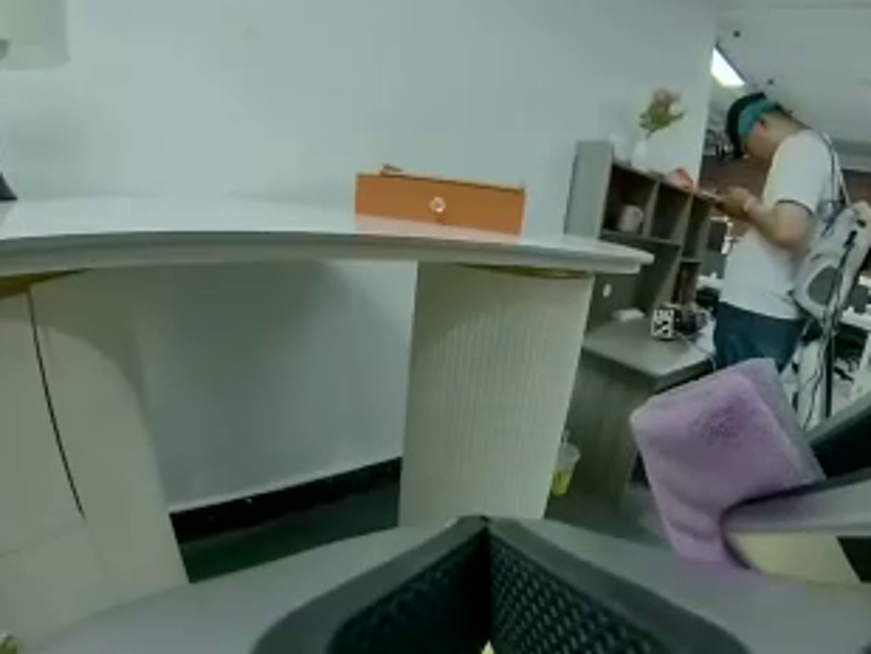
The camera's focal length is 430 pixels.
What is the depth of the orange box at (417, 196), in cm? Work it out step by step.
True size ≈ 23.6 cm
Endpoints: (355, 189), (523, 209)
Apparent size = √((523 - 355)² + (209 - 189)²) = 169 px
Depth = focal length · true size / apparent size = 430 · 23.6 / 169 = 60.0 cm
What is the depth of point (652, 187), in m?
1.411
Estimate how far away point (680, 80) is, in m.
1.593
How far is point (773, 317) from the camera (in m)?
1.185
